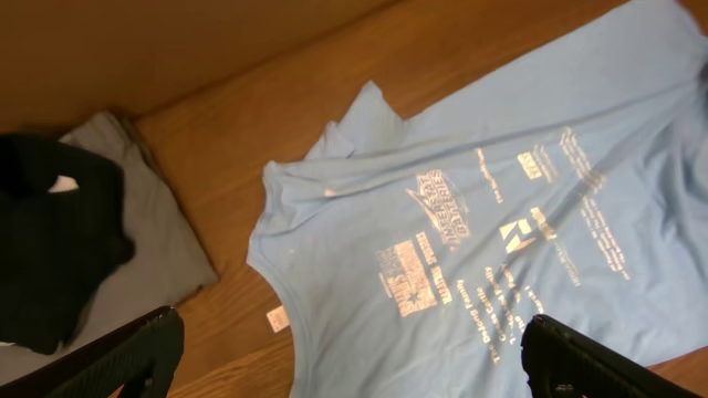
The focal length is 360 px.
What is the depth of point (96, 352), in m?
0.067
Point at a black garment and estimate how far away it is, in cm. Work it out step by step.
Position in the image: (64, 243)
Opposite edges: (66, 146), (66, 339)
Span in the image = 339 − 146 = 193 px
Actual span ≈ 22.4 cm
Distance from the camera = focal length × actual span / span in the image = 360 × 22.4 / 193 = 41.8 cm
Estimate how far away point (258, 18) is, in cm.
45.7
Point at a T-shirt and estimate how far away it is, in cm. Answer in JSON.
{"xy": [480, 215], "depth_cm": 48.6}
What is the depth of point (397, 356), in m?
0.451
